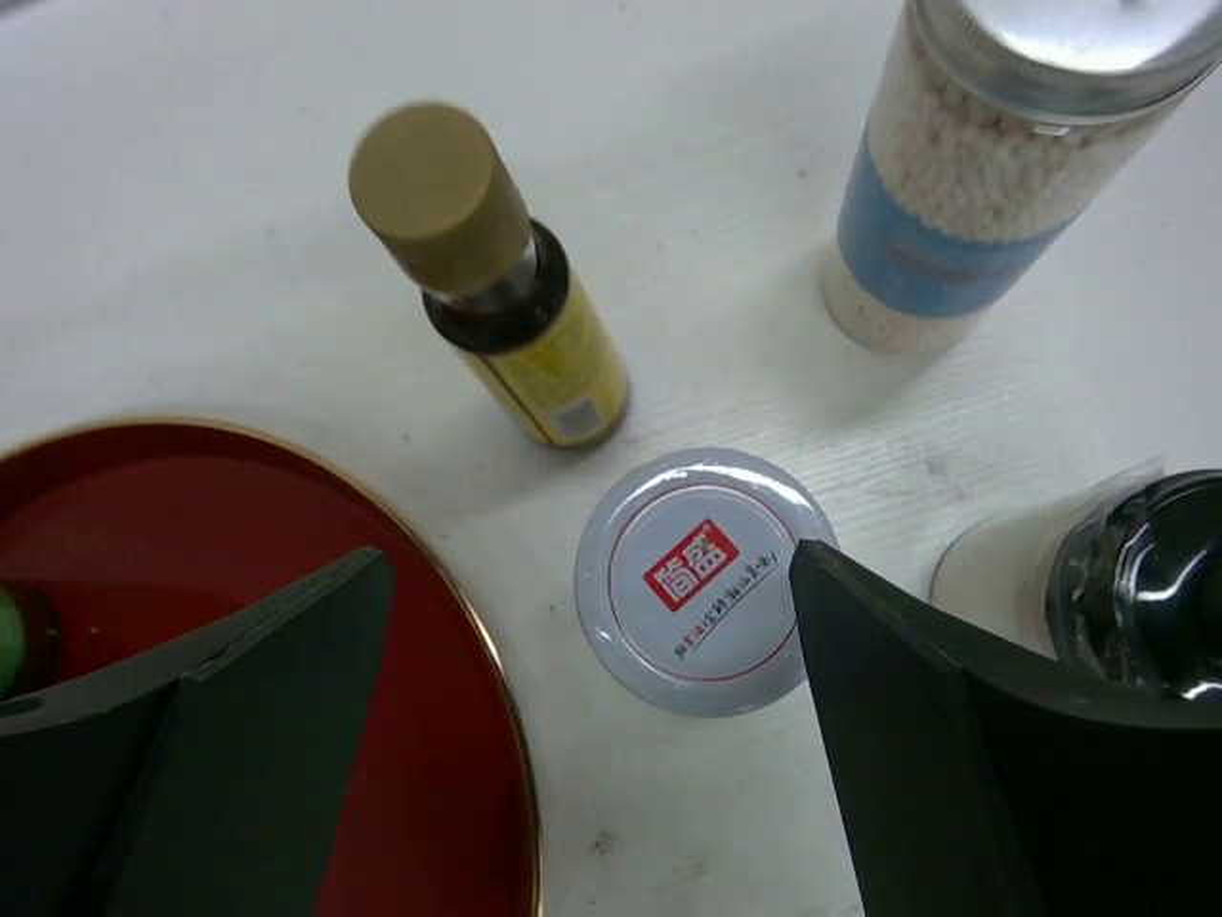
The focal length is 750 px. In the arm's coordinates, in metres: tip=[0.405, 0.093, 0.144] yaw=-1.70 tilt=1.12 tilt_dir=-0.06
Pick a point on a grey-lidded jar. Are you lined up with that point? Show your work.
Grey-lidded jar: at (701, 604)
Where the gripper would land, going straight down: (610, 574)
Error right in the picture ≈ 0.021 m
Error up in the picture ≈ -0.007 m
Picture right, in the arm's axes = (cos(yaw), sin(yaw)) = (cos(-1.70), sin(-1.70)) = (-0.129, -0.992)
Picture up, in the arm's axes = (-sin(yaw), cos(yaw)) = (0.992, -0.129)
Move = error right * picture right + error up * picture up = 0.021 * (-0.129, -0.992) + (-0.007) * (0.992, -0.129) = (-0.010, -0.020) m
New position = tip + move = (0.405, 0.093) + (-0.010, -0.020) = (0.395, 0.073) m
Length of the move = sqrt((-0.010)^2 + (-0.020)^2) = 0.022 m
Lined up (within 0.02 m)? 0.022 >= 0.02, so no
